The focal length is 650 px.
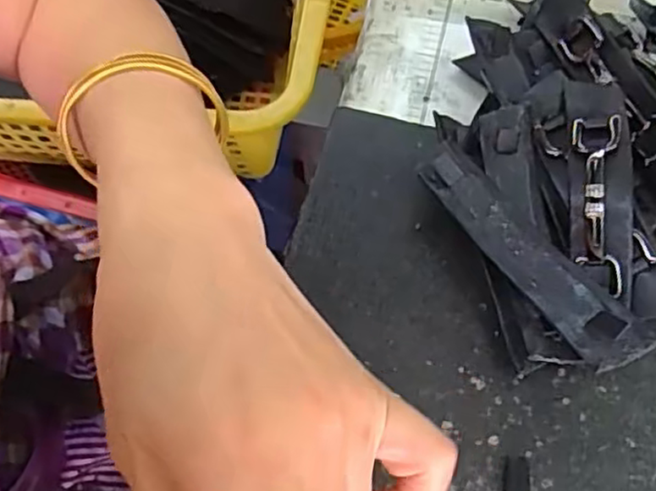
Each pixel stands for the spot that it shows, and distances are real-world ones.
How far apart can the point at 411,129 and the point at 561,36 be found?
8.4 centimetres

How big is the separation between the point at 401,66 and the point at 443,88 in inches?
1.01

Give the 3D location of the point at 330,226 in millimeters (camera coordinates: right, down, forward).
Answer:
(2, -8, 288)

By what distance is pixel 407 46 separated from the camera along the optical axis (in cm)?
35.9

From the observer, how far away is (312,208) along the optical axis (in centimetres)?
29.2

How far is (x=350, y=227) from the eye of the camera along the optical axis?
287 mm

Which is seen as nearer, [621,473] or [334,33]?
[621,473]

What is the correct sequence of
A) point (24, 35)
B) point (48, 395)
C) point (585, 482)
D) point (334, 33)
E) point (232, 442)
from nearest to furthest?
point (232, 442) < point (585, 482) < point (24, 35) < point (48, 395) < point (334, 33)

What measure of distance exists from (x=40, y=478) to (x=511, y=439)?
259 mm

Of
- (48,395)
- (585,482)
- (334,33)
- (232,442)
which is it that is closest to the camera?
(232,442)

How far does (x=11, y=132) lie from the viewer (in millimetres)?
522

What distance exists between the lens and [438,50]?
0.36m

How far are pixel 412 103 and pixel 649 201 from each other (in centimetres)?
12.8

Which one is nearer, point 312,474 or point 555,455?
point 312,474

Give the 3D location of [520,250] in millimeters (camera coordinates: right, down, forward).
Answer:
(75, 2, 251)

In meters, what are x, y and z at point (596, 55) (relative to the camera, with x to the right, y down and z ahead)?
(0.123, -0.087, 0.297)

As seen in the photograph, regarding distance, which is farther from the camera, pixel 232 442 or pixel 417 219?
pixel 417 219

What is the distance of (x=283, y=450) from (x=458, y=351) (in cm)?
14.1

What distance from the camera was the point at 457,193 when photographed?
0.27 m

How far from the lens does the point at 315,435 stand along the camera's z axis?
143 mm

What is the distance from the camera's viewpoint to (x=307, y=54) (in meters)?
0.48

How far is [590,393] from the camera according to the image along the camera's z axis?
0.25m

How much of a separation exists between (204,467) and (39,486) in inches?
10.82
